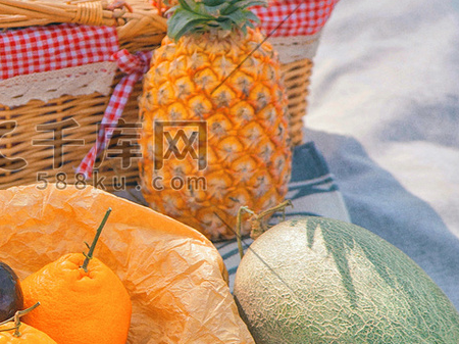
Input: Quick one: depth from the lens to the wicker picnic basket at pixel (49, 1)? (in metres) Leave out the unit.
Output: 1.042
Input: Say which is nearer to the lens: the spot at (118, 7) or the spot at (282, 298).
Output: spot at (282, 298)
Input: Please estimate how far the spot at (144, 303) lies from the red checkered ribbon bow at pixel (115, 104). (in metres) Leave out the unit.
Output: 0.195
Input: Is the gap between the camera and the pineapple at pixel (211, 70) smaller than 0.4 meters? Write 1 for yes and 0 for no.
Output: 0
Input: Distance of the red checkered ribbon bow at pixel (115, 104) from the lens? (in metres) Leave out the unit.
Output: 1.090
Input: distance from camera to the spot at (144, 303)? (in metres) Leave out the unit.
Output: 0.957
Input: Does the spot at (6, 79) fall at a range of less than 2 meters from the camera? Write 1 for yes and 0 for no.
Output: 1
